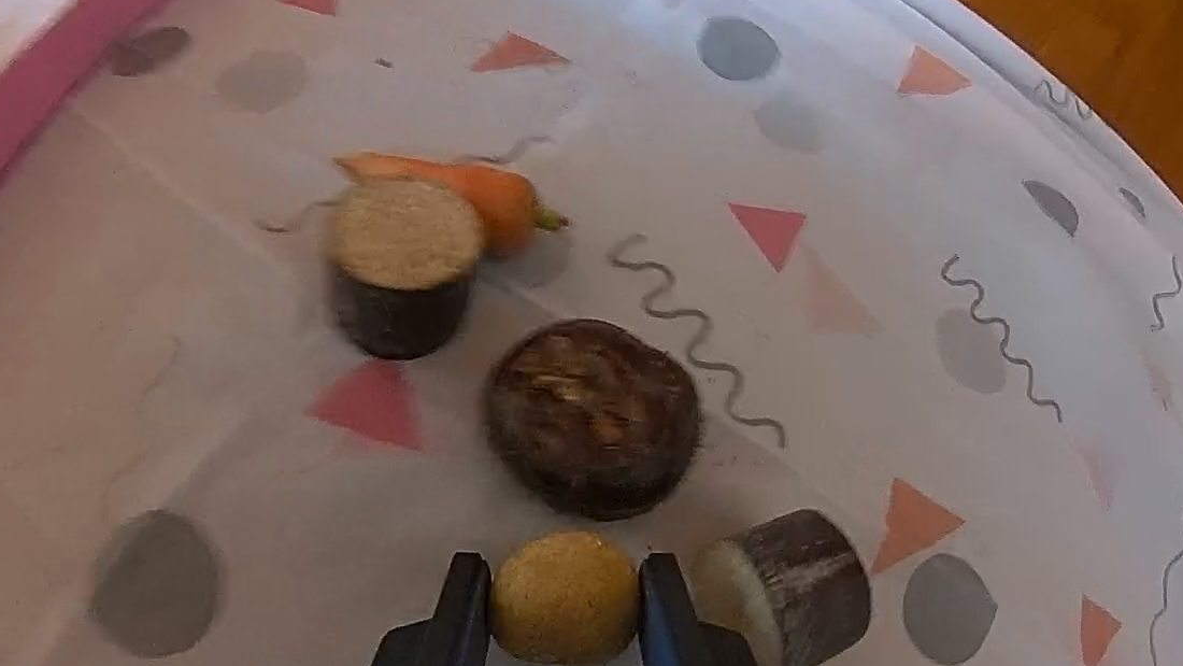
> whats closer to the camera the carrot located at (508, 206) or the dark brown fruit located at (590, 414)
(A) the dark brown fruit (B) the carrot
A
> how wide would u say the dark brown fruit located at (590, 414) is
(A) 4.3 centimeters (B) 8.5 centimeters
A
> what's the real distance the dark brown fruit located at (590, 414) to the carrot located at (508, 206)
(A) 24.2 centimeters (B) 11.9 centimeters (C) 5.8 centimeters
C
